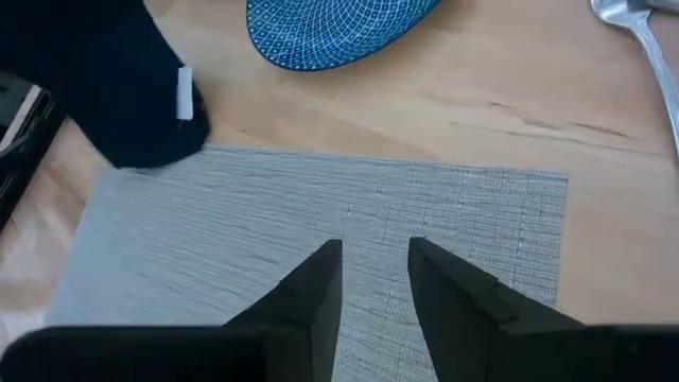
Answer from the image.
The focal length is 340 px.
Input: What's the distance between the surface at (581, 280) and the surface at (476, 51) in centimeters?
Output: about 15.6 cm
Input: How far into the scene is the surface at (476, 51), counting from the camera in centimeters?
Output: about 23.3 cm
Input: Please tell me the depth of the surface at (403, 34) as seen from the camera. Give it in centimeters.
Output: about 24.2 cm
Input: How far apart are the surface at (466, 143) and the surface at (514, 87) in real space, point to point in centimeters?
Output: about 4.5 cm
Input: Estimate the distance that separates the surface at (403, 34) and the surface at (161, 55). Give it in centimeters.
Output: about 23.7 cm
Input: how far past the surface at (514, 87) is the surface at (161, 55), depth-wise
Give it in centimeters.
Output: about 11.7 cm
Input: Between the surface at (135, 261) and the surface at (581, 280), which is further from where the shot was taken?
Output: the surface at (135, 261)
Input: How far away from the viewer does the surface at (466, 143) sit in centimeters?
Output: about 22.0 cm
